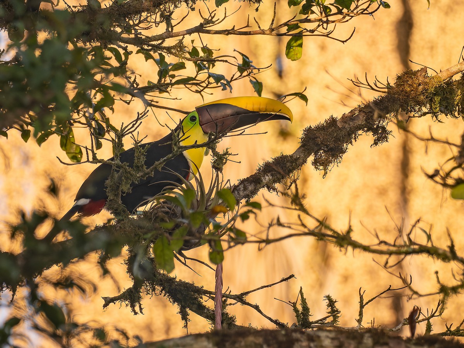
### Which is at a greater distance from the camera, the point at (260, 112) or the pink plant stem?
The point at (260, 112)

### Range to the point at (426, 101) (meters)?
1.33m

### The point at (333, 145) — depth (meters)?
1.35m

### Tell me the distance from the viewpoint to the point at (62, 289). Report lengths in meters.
0.78m

